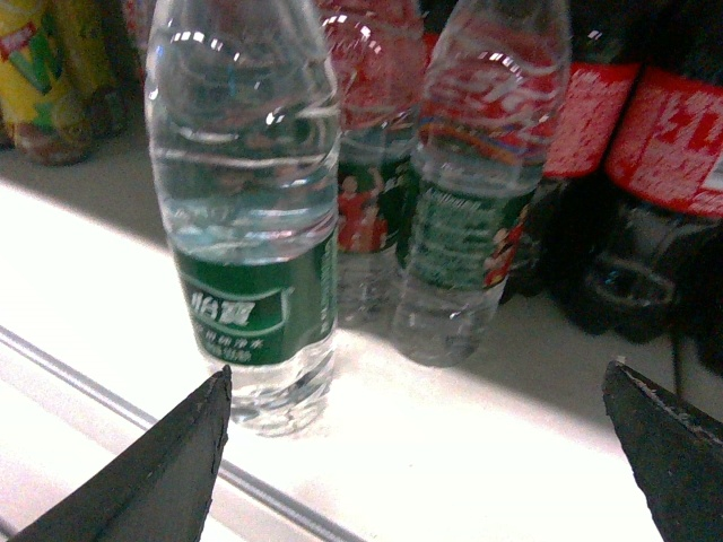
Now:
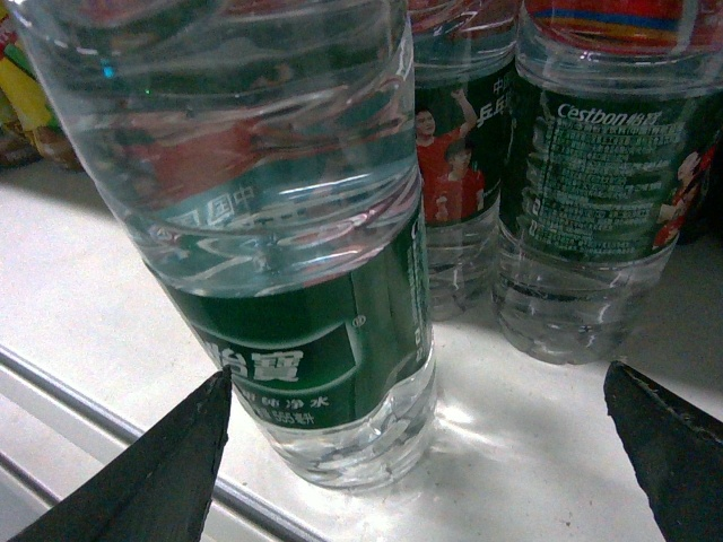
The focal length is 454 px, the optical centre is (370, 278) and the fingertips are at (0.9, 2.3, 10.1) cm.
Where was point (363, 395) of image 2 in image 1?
[285, 343]
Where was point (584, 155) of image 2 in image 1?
[441, 220]
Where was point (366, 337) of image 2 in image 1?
[292, 302]
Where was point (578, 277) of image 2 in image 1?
[440, 300]
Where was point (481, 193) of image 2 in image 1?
[384, 236]
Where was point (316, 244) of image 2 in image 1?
[270, 242]
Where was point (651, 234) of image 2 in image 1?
[481, 276]
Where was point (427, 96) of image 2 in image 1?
[353, 167]
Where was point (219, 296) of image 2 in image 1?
[207, 260]
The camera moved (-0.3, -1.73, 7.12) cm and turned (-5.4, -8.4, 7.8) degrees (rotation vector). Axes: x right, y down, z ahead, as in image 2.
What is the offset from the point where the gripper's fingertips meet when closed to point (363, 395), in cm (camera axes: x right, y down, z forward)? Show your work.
In image 1: (285, 343)
Lens distortion: small
With the camera's turn undone = (285, 343) rotated by (5.4, 8.4, -7.8) degrees = (359, 305)
Disparity in y = 305 - 395 = -90 px
Pixels from centre = 305 - 278 = 27 px
Depth = (focal length * move down - pixels from centre * move ahead) / disparity = (454 * (-1.73) - 27 * 7.12) / (-90) = (-785.42 - 192.24) / (-90) = -977.66 / (-90) = 10.9 cm
Right of the camera = (x - centre x) * depth / focal length = (363 - 370) * 10.9 / 454 = -0.2 cm
Down from the camera = (y - centre y) * depth / focal length = (395 - 278) * 10.9 / 454 = 2.8 cm
From the fingertips = (right, down, depth) - fingertips = (-0.2, 2.8, 10.9) - (0.9, 2.3, 10.1) = (-1.1, 0.5, 0.8) cm
Between the fingers? yes
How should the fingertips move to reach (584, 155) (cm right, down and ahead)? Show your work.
In image 1: (441, 220)
Lens distortion: small
With the camera's turn undone = (441, 220) rotated by (5.4, 8.4, -7.8) degrees = (501, 159)
Disparity in x = 501 - 584 = -83 px
Pixels from centre = 501 - 370 = 131 px
Depth = (focal length * move right - pixels from centre * move ahead) / disparity = (454 * (-0.3) - 131 * 7.12) / (-83) = (-136.2 - 932.72) / (-83) = -1068.92 / (-83) = 12.9 cm
Right of the camera = (x - centre x) * depth / focal length = (584 - 370) * 12.9 / 454 = 6.1 cm
Down from the camera = (y - centre y) * depth / focal length = (155 - 278) * 12.9 / 454 = -3.5 cm
From the fingertips = (right, down, depth) - fingertips = (6.1, -3.5, 12.9) - (0.9, 2.3, 10.1) = (5.2, -5.8, 2.8) cm
Between the fingers? no
